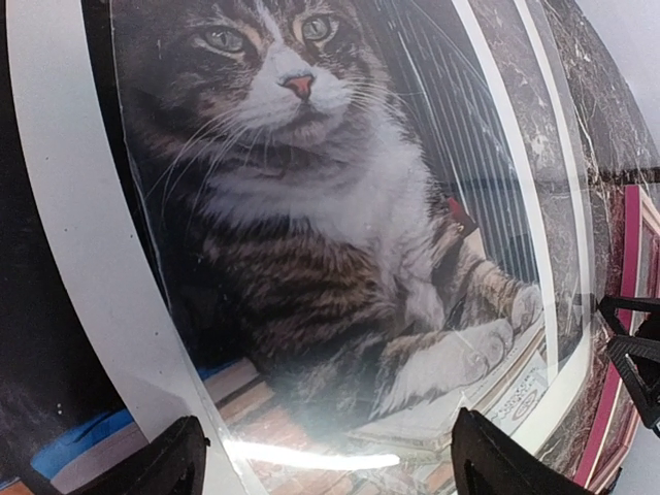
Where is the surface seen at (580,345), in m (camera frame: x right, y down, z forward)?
(0.218, 0.082, 0.235)

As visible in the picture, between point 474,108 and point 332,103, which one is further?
point 474,108

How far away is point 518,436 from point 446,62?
0.734 feet

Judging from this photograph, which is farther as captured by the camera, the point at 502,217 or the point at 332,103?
the point at 502,217

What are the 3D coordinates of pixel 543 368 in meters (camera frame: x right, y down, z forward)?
(0.146, 0.079, 0.192)

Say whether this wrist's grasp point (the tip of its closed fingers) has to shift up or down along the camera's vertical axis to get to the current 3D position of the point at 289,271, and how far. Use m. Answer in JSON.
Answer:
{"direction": "up", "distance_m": 0.047}

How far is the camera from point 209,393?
0.10 m

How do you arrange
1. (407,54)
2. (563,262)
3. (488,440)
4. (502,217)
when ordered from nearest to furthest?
(488,440)
(407,54)
(502,217)
(563,262)

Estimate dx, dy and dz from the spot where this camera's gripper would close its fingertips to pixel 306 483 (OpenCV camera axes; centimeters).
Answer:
(-0.8, 3.5, 2.2)

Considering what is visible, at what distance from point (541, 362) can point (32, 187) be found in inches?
10.42

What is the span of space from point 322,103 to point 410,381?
0.365ft

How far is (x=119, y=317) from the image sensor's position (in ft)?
0.28

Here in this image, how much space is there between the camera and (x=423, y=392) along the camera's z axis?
139 mm

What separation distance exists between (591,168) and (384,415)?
0.27m

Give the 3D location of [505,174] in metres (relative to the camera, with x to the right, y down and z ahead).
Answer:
(0.094, -0.038, 0.160)

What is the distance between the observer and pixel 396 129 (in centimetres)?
12.7

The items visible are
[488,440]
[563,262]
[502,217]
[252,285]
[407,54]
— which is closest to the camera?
[488,440]

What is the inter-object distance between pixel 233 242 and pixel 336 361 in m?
0.05

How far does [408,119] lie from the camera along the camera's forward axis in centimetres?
13.0

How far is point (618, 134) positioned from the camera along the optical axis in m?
0.29

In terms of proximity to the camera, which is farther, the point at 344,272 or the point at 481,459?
the point at 344,272

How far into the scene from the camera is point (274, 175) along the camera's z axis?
0.348 ft

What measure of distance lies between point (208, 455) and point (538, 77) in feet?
0.91

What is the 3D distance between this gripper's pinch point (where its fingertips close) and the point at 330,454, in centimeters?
3.6

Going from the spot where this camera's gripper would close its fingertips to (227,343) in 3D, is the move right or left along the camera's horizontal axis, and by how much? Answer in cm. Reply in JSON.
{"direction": "left", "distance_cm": 3.1}

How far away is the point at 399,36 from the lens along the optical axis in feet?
0.42

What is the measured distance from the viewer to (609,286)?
0.27 meters
